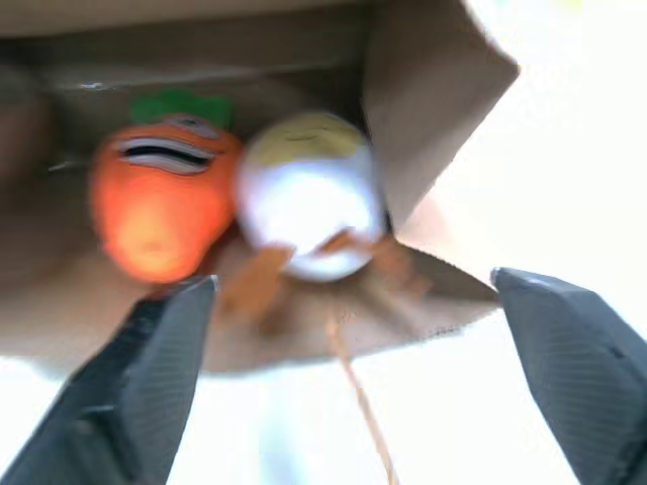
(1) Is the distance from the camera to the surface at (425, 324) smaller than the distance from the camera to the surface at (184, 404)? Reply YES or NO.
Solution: NO.
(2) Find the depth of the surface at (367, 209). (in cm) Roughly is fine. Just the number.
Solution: 15
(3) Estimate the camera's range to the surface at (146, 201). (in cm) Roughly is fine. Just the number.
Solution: 16
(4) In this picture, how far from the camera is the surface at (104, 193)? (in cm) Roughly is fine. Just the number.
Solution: 16
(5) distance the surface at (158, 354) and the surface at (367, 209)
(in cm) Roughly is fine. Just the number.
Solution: 10
